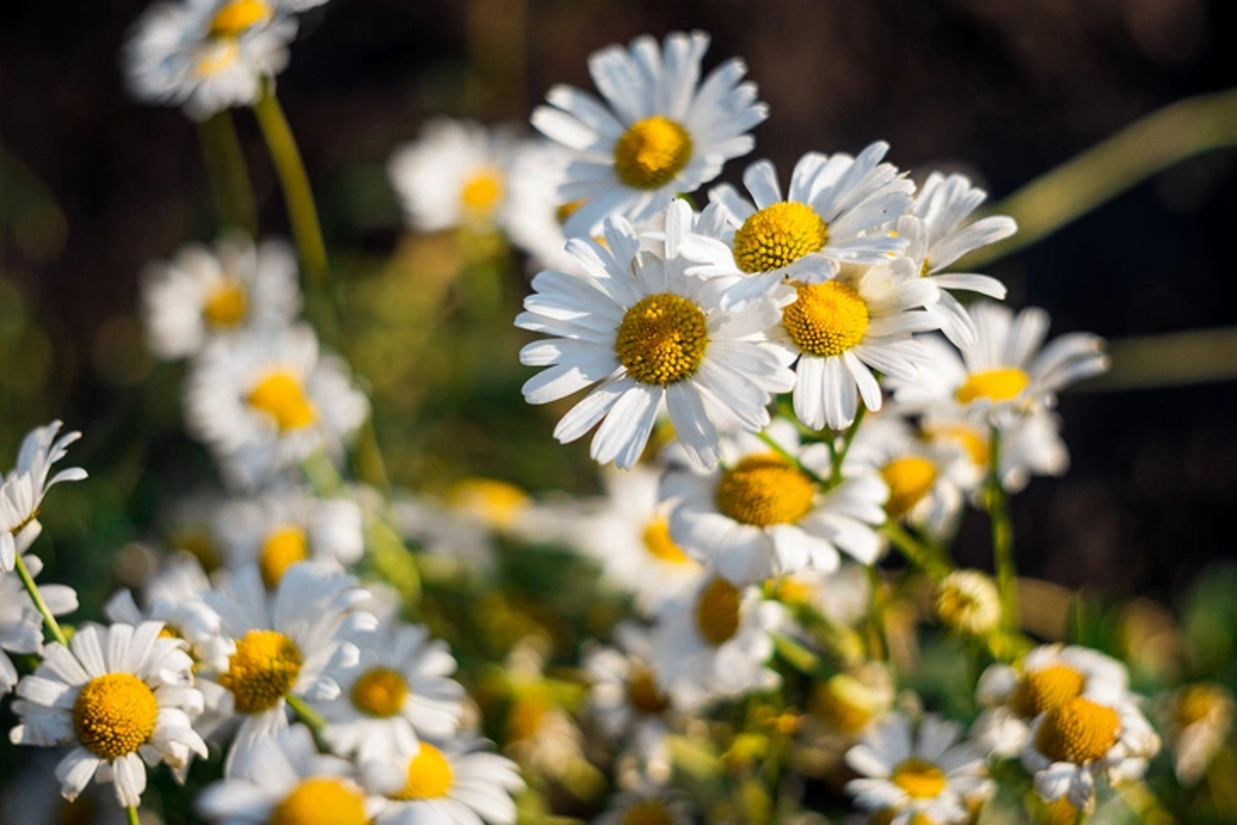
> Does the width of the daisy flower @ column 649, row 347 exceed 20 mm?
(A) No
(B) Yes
B
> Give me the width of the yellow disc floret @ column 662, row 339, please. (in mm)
14 mm.
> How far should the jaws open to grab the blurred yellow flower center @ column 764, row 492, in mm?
15 mm.
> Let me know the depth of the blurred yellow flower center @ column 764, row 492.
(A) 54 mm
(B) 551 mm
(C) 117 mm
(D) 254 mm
D
